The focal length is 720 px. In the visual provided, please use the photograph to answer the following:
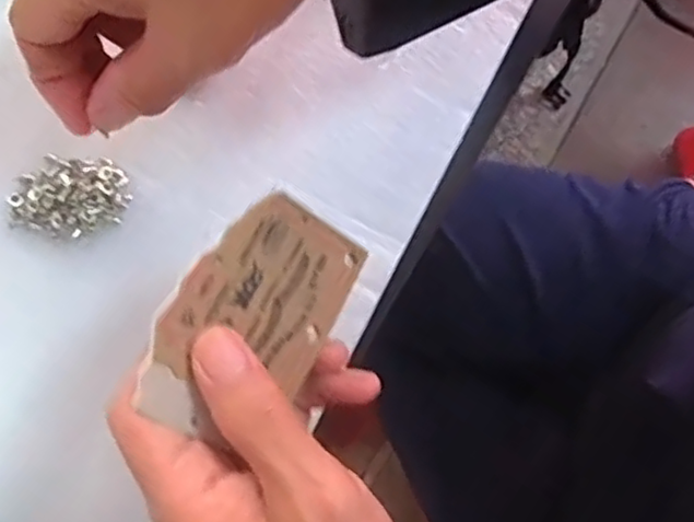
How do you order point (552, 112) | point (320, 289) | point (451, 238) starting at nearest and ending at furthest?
point (320, 289), point (451, 238), point (552, 112)

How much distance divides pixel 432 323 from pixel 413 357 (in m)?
0.027

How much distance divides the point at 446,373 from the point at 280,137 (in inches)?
9.52

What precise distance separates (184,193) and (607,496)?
1.049 feet

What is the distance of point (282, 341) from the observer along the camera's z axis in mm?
244

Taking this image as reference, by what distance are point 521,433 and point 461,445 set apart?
0.132 ft

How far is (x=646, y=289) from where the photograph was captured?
1.481ft

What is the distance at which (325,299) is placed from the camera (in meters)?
0.252

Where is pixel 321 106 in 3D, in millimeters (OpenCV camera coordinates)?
(-11, -68, 317)

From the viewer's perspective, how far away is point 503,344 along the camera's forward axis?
1.581ft

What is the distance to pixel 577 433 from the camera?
46.0cm

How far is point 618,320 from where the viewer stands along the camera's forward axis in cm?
45.7

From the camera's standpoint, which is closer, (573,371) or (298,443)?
(298,443)

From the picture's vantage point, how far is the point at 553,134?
1103 millimetres

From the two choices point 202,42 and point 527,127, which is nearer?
point 202,42

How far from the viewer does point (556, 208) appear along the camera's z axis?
0.472 m

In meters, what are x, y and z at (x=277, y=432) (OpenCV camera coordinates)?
(-0.022, 0.053, 0.218)

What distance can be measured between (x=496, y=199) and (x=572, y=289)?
0.248 feet

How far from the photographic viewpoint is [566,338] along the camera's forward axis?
468 mm

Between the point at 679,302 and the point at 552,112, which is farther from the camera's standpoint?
the point at 552,112

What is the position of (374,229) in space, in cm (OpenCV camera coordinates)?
(1.2, -1.4, 30.8)

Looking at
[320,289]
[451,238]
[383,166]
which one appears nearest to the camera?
[320,289]

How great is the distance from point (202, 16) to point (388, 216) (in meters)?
0.123
